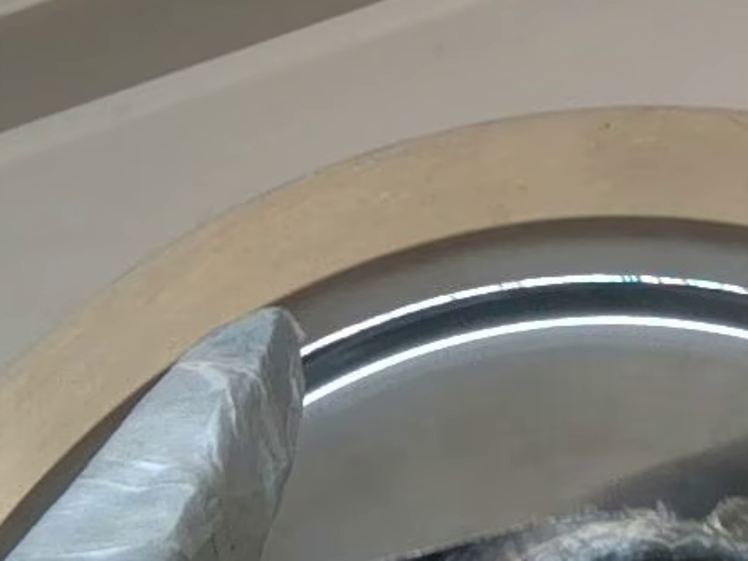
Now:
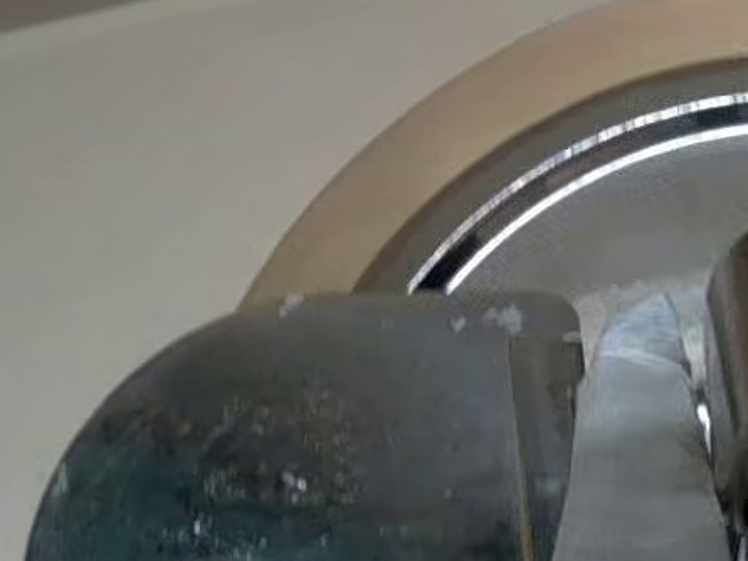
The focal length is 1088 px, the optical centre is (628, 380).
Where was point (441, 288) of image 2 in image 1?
out of view
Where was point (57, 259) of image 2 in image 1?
out of view
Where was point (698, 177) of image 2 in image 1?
[405, 414]
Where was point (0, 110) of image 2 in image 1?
out of view
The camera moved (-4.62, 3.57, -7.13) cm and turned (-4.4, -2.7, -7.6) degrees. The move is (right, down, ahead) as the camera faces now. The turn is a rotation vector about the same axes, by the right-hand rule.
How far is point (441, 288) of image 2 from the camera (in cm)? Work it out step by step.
Match in image 1: out of view, so can't triangulate
Depth: about 25.6 cm
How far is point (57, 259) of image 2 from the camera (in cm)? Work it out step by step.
Match in image 1: out of view, so can't triangulate
Depth: about 28.6 cm
